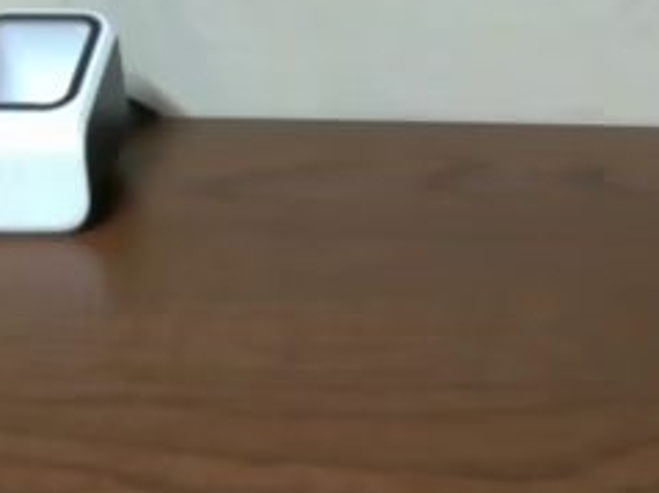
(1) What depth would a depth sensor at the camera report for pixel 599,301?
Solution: approx. 16.7 inches
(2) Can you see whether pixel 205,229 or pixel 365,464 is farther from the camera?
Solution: pixel 205,229
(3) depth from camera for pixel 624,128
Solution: approx. 23.6 inches
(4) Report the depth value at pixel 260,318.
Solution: approx. 16.7 inches
